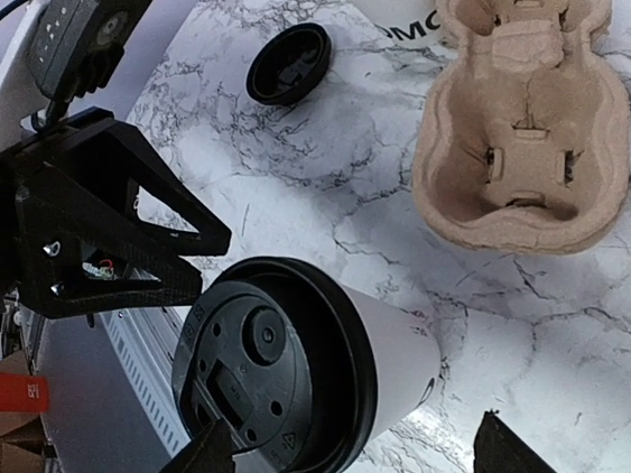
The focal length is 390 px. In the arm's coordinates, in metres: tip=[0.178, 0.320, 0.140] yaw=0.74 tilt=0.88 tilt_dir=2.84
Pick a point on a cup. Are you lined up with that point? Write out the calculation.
Cup: at (309, 365)
Spot straight below the gripper: (473, 390)
Offset right in the image ≈ -0.014 m
Offset up in the image ≈ 0.021 m
Image right, in the arm's axes = (cos(yaw), sin(yaw)) = (cos(0.74), sin(0.74)) = (0.738, 0.674)
Image up, in the arm's axes = (-sin(yaw), cos(yaw)) = (-0.674, 0.738)
Move = offset right × image right + offset up × image up = -0.014 × (0.738, 0.674) + 0.021 × (-0.674, 0.738) = (-0.024, 0.006) m
New position = tip + move = (0.178, 0.320) + (-0.024, 0.006) = (0.154, 0.326) m
Length of the move = √((-0.024)² + 0.006²) = 0.025 m
Lined up (within 0.02 m)? 0.025 ≥ 0.02, so no
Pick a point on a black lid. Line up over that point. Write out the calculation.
Black lid: at (289, 66)
Spot straight below the gripper: (473, 390)
Offset right in the image ≈ -0.139 m
Offset up in the image ≈ 0.281 m
Image right, in the arm's axes = (cos(yaw), sin(yaw)) = (cos(0.74), sin(0.74)) = (0.738, 0.674)
Image up, in the arm's axes = (-sin(yaw), cos(yaw)) = (-0.674, 0.738)
Move = offset right × image right + offset up × image up = -0.139 × (0.738, 0.674) + 0.281 × (-0.674, 0.738) = (-0.292, 0.114) m
New position = tip + move = (0.178, 0.320) + (-0.292, 0.114) = (-0.114, 0.434) m
Length of the move = √((-0.292)² + 0.114²) = 0.313 m
Lined up before moving (within 0.02 m)? 0.313 ≥ 0.02, so no
